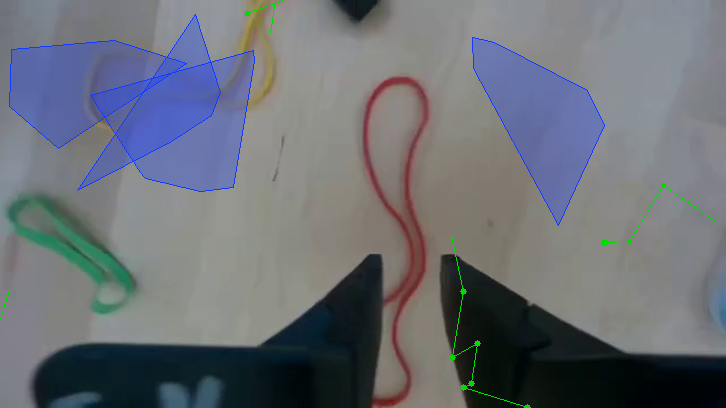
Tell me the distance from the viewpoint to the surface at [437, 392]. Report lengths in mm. Somewhere near 172 mm.
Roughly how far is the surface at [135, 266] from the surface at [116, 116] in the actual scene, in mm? About 73 mm apart.
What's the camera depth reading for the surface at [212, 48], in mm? Its depth is about 168 mm.
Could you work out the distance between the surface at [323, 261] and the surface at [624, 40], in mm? My estimate is 162 mm.
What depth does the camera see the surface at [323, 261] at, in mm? It's 171 mm away.
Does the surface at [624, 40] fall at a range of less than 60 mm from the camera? no
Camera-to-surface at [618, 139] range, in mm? It's 157 mm away.
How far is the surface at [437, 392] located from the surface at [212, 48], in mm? Roughly 191 mm in a straight line.
